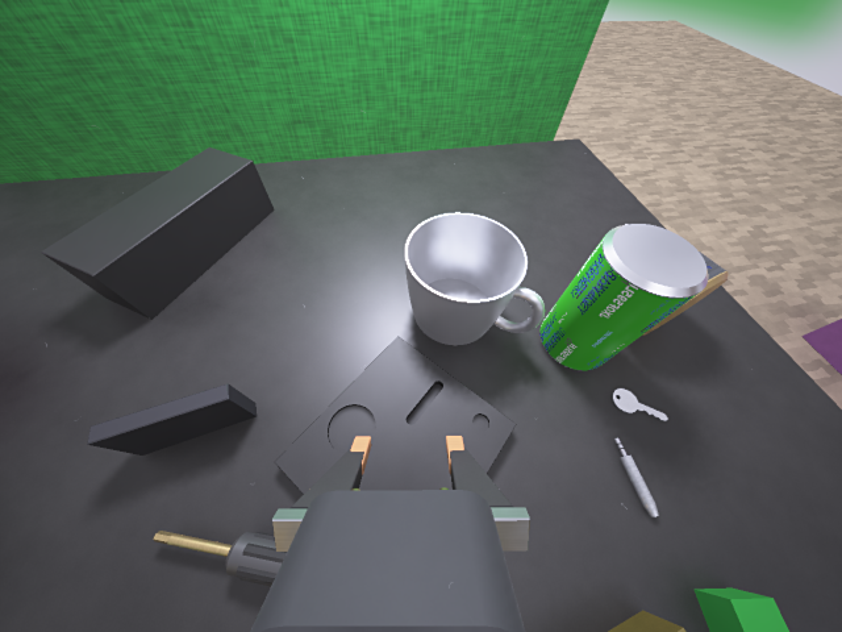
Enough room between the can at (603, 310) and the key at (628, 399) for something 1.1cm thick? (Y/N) Y
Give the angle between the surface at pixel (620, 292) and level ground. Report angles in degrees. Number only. 90
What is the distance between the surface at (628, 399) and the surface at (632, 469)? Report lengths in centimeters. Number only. 6.0
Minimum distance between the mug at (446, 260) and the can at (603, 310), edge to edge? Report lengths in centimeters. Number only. 1.7
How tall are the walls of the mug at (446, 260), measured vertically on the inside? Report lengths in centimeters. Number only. 8.0
